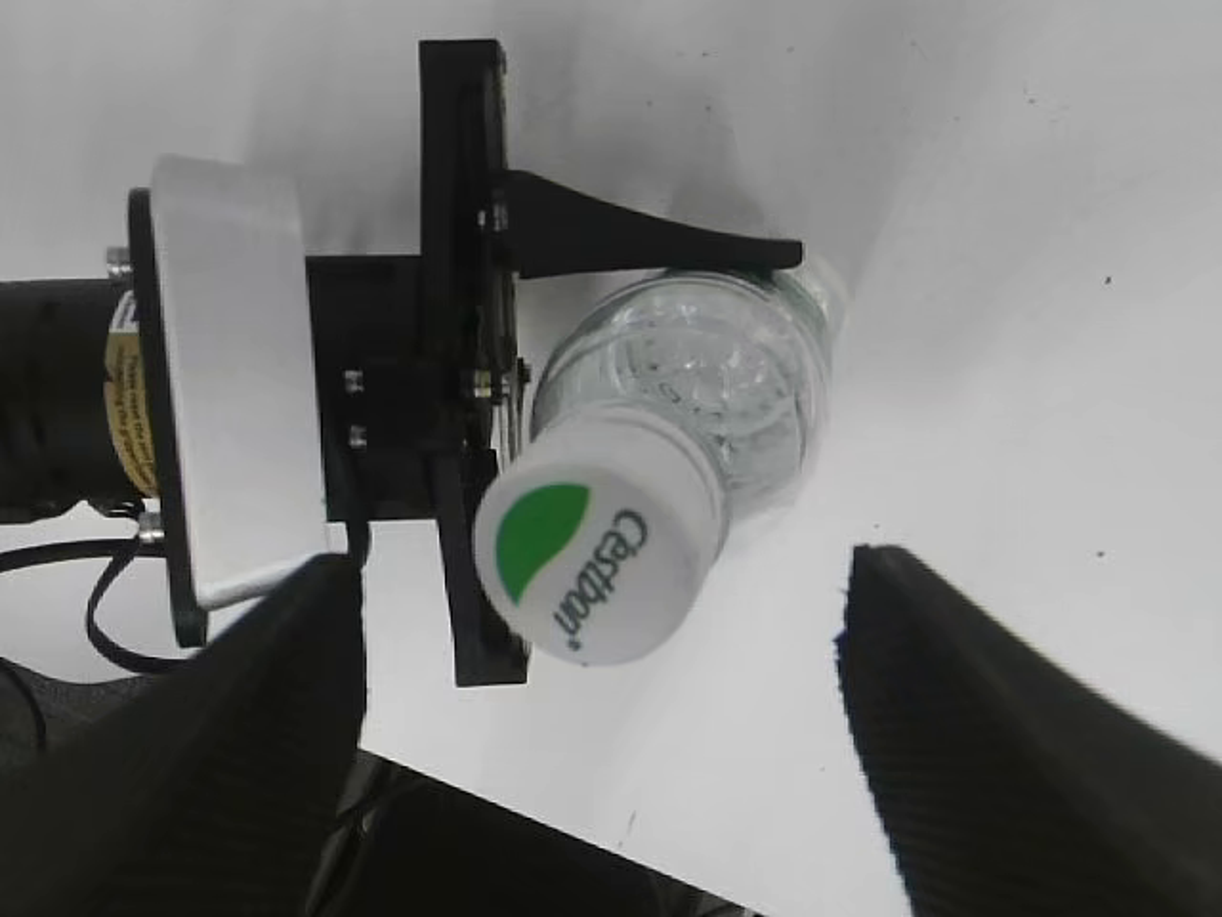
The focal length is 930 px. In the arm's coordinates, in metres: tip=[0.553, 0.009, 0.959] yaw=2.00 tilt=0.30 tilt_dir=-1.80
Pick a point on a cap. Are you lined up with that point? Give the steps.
Cap: at (602, 541)
Spot straight below the gripper: (615, 602)
Offset right in the image ≈ -0.002 m
Offset up in the image ≈ 0.010 m
Image right, in the arm's axes = (cos(yaw), sin(yaw)) = (cos(2.00), sin(2.00)) = (-0.416, 0.909)
Image up, in the arm's axes = (-sin(yaw), cos(yaw)) = (-0.909, -0.416)
Move = offset right × image right + offset up × image up = -0.002 × (-0.416, 0.909) + 0.010 × (-0.909, -0.416) = (-0.008, -0.006) m
Target = tip + move = (0.553, 0.009) + (-0.008, -0.006) = (0.545, 0.003) m
Distance to move = √((-0.008)² + (-0.006)²) = 0.010 m
Lined up (within 0.02 m)? 0.010 < 0.02, so yes
